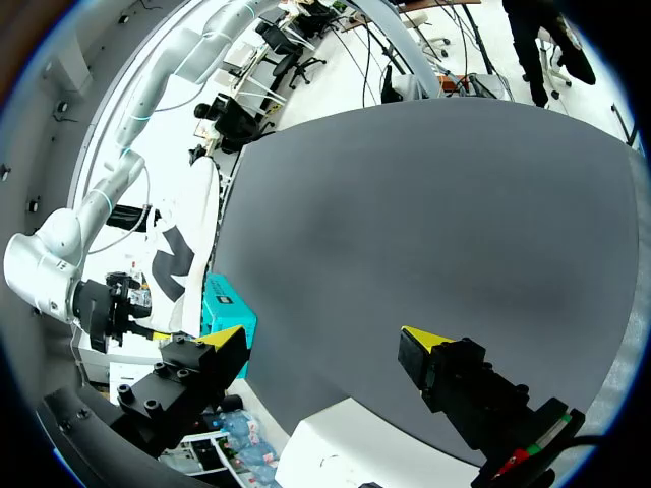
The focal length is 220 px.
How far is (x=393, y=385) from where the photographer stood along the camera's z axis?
1.063 feet

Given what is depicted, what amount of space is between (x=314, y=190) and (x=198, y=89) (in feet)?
10.91

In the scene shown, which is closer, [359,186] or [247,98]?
[359,186]

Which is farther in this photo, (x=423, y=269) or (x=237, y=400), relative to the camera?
(x=237, y=400)

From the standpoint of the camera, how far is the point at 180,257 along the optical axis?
0.25m

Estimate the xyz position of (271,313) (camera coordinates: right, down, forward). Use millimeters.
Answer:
(-158, 193, 613)

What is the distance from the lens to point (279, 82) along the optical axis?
2980 millimetres

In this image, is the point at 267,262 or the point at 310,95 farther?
the point at 310,95

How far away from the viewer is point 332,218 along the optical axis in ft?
1.65

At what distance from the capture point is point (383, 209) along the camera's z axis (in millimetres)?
408

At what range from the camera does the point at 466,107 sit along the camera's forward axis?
0.29m

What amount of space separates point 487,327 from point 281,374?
1.763 feet

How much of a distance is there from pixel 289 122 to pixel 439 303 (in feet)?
9.04

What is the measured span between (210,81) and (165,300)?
365.2cm

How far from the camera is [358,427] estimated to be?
0.28 meters

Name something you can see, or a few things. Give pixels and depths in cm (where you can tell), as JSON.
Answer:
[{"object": "white shoebox", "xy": [357, 437]}, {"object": "desk", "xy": [406, 224], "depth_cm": 37.1}, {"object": "teal box", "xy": [230, 314], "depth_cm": 60.9}]

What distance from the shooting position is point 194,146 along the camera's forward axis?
2.47 metres

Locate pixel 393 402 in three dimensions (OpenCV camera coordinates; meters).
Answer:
(0.131, 0.288, 0.314)
